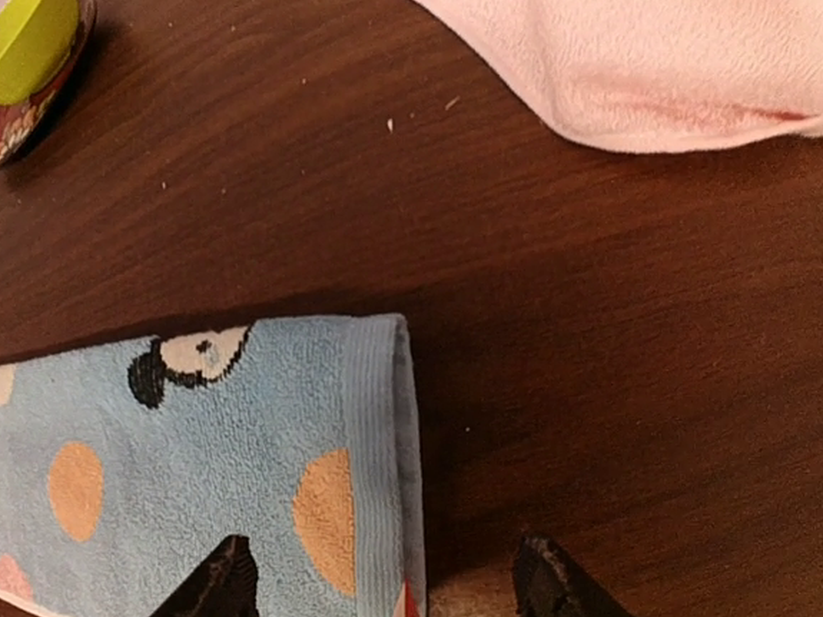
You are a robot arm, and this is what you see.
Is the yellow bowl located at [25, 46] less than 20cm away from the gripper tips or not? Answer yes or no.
no

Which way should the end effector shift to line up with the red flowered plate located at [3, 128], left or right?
left

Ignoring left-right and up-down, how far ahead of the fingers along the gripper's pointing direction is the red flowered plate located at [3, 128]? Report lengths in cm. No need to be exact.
25cm

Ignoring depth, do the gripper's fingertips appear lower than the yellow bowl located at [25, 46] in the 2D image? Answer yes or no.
yes

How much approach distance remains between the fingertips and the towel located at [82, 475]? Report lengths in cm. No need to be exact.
6cm

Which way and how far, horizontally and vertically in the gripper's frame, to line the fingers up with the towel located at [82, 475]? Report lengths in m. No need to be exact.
0.13m left / 0.05m down

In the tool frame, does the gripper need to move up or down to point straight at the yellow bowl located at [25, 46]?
up

